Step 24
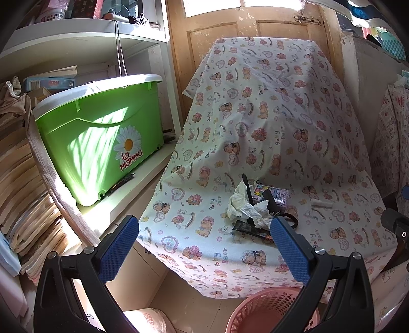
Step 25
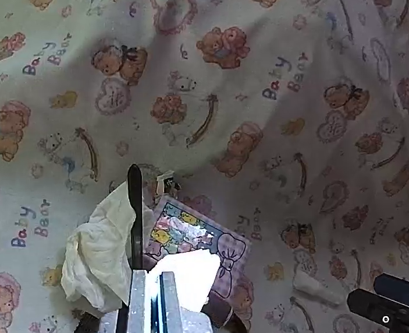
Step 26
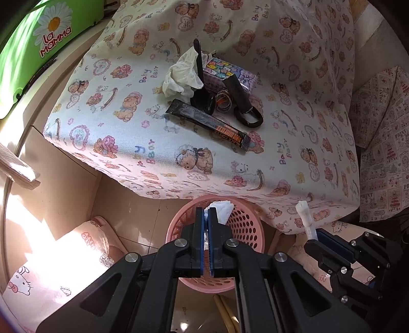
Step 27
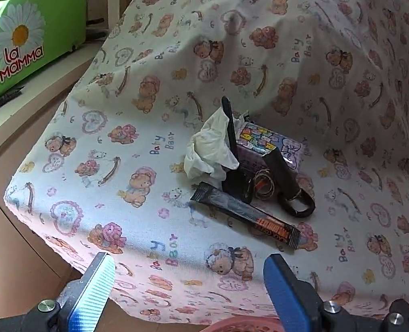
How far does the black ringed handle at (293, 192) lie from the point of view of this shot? 8.7 inches.
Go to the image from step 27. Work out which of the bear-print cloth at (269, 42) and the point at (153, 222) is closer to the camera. The point at (153, 222) is closer.
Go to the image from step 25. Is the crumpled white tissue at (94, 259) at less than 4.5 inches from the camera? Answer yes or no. No
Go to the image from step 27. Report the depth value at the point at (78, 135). Close to 10.1 inches.
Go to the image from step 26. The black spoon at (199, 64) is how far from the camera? The depth is 6.4 inches.
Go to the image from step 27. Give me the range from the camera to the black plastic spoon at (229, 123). The black plastic spoon at (229, 123) sits about 9.5 inches away.
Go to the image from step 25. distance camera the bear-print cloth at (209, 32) I'd say 8.8 inches.
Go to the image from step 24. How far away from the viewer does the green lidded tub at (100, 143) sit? It's about 12.2 inches away.
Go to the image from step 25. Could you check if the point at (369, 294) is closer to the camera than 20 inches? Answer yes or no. Yes
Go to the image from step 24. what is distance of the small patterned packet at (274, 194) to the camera About 10.9 inches.
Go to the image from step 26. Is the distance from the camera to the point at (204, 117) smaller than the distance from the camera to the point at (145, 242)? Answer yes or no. Yes
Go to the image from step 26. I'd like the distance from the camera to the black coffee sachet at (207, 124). Around 6.5 inches.
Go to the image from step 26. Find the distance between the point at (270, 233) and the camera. Somewhere near 22.5 inches.
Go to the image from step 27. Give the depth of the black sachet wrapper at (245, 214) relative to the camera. It's roughly 8.0 inches from the lens.
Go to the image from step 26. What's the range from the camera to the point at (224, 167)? 6.4 inches, roughly.
